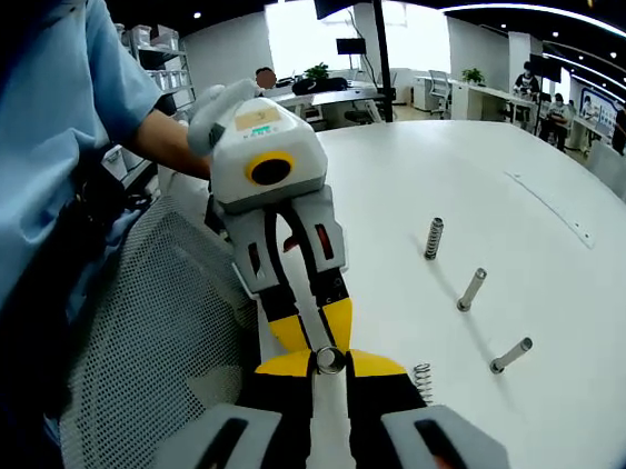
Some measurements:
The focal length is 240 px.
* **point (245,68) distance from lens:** 3.386 m.
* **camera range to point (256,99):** 0.127 m.
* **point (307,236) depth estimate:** 0.165 m.
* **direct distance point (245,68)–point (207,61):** 0.799 m.
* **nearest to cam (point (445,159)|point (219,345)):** Point (219,345).
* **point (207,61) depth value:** 3.177 m.
